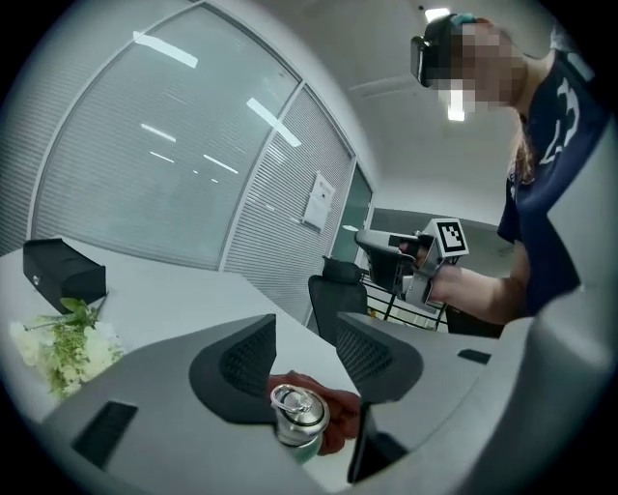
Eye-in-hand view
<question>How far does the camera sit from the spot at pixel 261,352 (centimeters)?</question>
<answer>About 7.8cm.</answer>
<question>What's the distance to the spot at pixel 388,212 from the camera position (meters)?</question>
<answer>About 2.418m.</answer>
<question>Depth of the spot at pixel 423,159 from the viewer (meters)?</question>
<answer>About 2.107m.</answer>
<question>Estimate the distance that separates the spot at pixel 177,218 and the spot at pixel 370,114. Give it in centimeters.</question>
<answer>About 286.8cm.</answer>
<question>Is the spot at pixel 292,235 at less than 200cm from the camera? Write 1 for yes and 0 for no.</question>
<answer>1</answer>
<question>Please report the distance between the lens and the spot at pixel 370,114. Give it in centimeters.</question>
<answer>About 180.6cm.</answer>
